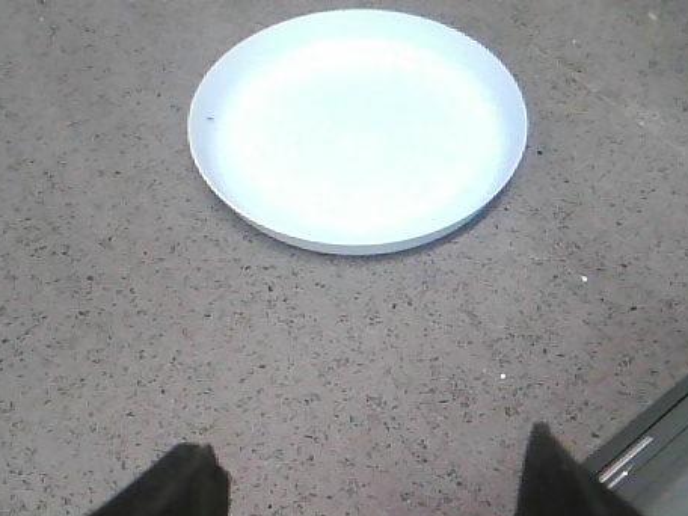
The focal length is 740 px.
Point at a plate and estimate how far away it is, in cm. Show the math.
Location: (356, 132)
Opposite edges: (189, 132), (527, 132)
Size in the image = 527 - 189 = 338 px
True size: about 18.2 cm
Depth = focal length * true size / size in the image = 740 * 18.2 / 338 = 39.8 cm
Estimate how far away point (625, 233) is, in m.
0.38
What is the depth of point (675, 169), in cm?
40.8
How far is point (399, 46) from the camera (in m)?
0.45
